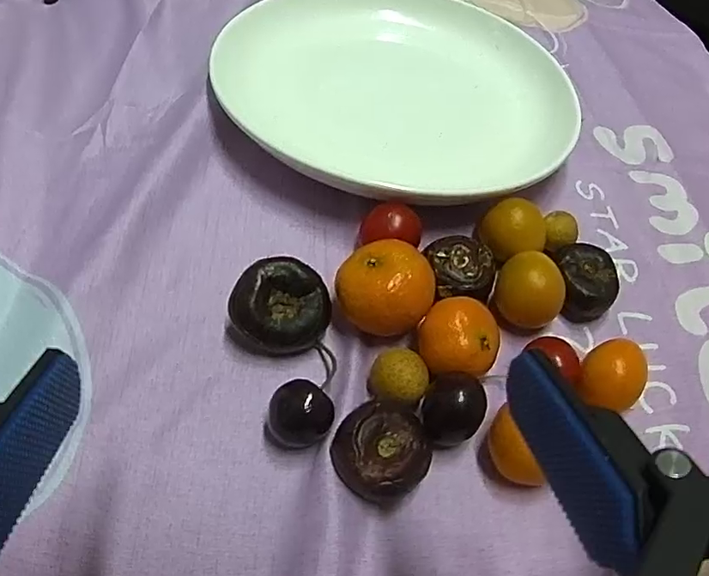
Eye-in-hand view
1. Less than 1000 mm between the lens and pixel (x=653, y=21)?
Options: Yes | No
Yes
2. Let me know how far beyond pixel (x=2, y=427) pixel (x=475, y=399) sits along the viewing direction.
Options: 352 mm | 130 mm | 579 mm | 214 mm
130 mm
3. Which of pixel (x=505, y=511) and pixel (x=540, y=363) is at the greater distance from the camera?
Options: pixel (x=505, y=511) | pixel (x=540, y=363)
pixel (x=505, y=511)
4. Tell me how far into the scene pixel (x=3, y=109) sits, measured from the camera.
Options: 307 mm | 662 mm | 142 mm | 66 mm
307 mm
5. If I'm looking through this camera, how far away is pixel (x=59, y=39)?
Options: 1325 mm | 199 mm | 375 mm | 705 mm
375 mm
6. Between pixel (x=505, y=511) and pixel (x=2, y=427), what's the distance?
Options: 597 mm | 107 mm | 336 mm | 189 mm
189 mm
